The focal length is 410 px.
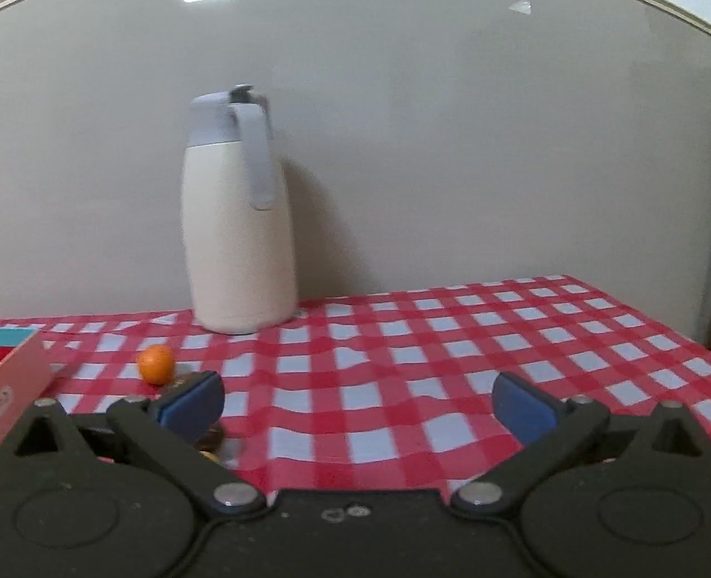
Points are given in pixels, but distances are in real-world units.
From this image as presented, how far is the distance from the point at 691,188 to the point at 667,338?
1.685ft

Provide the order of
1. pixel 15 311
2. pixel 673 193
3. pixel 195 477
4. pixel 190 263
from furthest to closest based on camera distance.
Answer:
pixel 673 193 > pixel 15 311 > pixel 190 263 > pixel 195 477

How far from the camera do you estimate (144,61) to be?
18.05 inches

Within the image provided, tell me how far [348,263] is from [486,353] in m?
0.259

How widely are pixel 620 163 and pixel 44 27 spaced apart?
3.230 ft

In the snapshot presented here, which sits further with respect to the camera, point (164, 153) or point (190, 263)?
point (164, 153)

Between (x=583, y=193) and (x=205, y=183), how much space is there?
573 millimetres

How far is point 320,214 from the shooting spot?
0.559 m

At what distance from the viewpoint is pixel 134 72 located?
0.461 metres

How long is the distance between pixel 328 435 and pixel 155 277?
39.9cm

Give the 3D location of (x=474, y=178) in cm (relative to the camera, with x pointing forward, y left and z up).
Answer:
(57.2, -17.3, 16.1)

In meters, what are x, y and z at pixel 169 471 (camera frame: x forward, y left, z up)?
(0.062, 0.032, -0.032)

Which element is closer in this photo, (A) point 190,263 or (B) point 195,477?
(B) point 195,477

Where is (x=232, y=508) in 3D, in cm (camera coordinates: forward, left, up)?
(5.4, 1.8, -3.3)

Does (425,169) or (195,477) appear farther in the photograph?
(425,169)

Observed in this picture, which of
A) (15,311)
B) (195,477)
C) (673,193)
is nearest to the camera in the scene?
(195,477)

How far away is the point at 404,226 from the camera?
1.900ft

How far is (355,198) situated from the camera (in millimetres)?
559

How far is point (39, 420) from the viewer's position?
7.0 centimetres

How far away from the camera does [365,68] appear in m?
0.507

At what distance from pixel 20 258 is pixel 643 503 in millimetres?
749

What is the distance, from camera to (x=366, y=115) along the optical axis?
0.527 meters

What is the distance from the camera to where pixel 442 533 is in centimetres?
5.0
